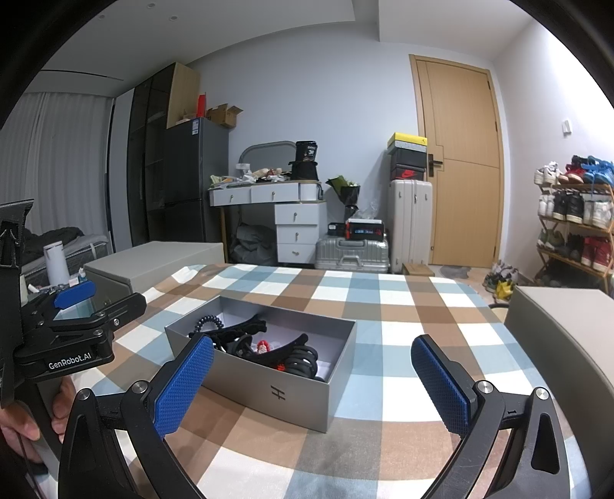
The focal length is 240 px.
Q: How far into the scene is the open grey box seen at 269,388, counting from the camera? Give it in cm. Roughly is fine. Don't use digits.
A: seventeen centimetres
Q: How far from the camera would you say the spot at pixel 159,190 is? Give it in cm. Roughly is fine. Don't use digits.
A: one hundred ninety-six centimetres
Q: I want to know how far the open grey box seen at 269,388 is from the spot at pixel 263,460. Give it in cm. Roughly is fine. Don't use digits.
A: six centimetres
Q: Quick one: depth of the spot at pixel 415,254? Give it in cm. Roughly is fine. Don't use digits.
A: one hundred fifty-seven centimetres
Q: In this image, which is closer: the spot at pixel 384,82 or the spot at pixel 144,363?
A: the spot at pixel 144,363
